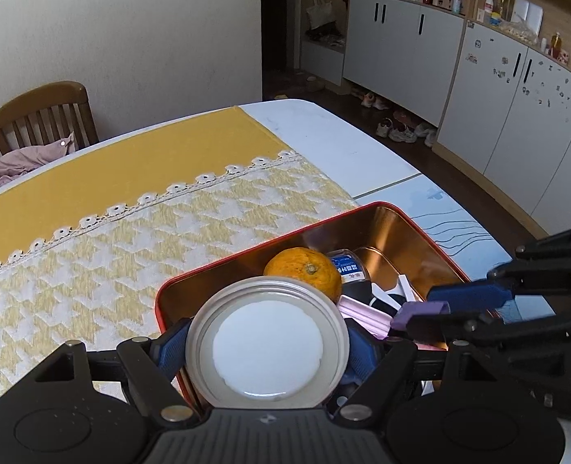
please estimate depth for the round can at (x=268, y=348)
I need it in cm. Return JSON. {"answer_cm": 13.4}
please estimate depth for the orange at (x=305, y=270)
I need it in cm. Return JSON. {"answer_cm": 18.1}
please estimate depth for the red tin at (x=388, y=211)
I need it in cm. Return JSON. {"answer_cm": 22.6}
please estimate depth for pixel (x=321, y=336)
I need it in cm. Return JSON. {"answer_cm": 13.6}
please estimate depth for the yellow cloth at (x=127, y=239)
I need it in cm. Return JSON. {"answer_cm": 27.0}
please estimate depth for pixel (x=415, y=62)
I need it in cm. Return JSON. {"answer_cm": 169.5}
